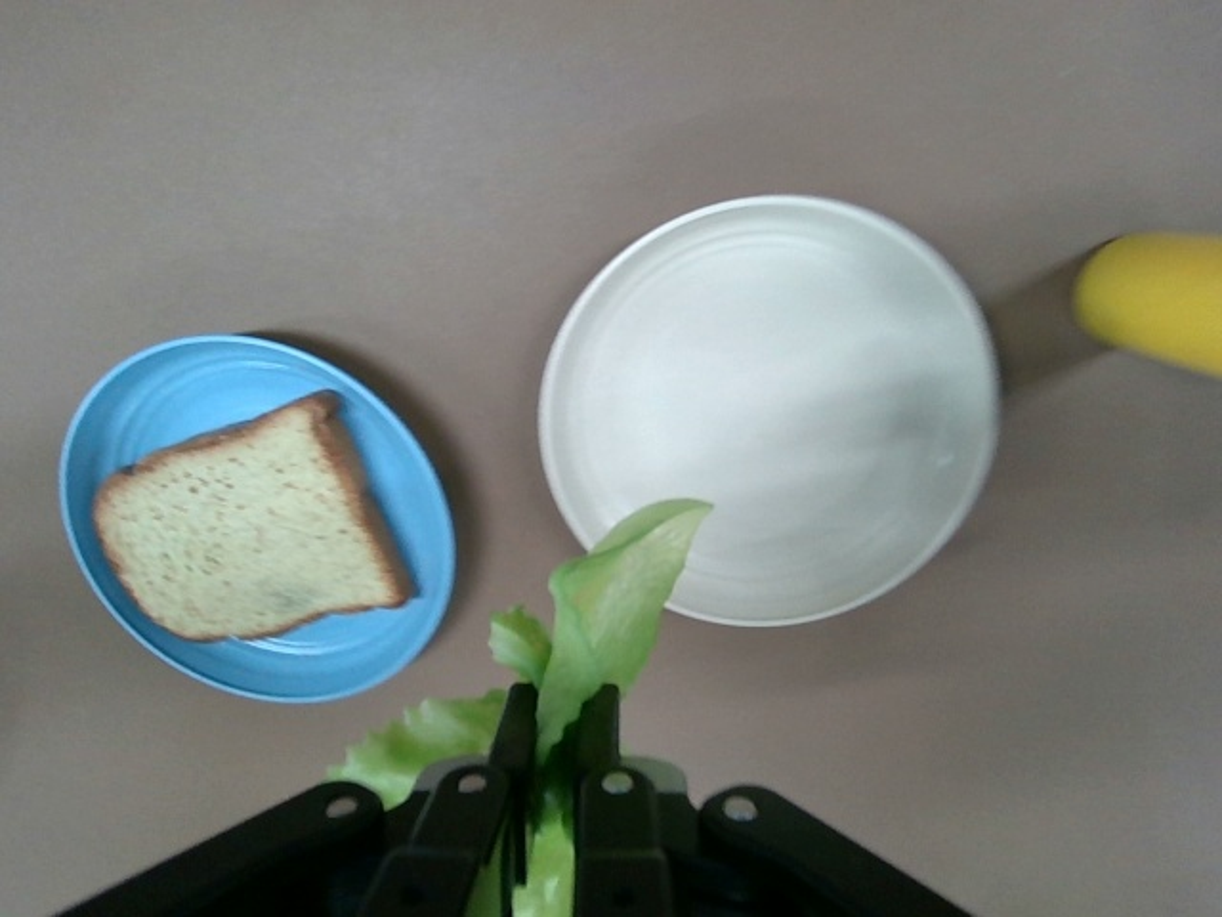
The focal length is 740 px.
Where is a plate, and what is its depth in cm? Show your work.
Location: (778, 362)
Edge pixels: (539, 409), (997, 409)
Size in pixels = 997 − 539 = 458 px
Actual size ≈ 20.0 cm
Distance = focal length × actual size ÷ size in pixels = 740 × 20.0 ÷ 458 = 32.3 cm
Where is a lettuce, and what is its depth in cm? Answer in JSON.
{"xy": [613, 591], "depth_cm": 15.5}
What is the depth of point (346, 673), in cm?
39.3
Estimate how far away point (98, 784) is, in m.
0.462
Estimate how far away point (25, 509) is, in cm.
39.9
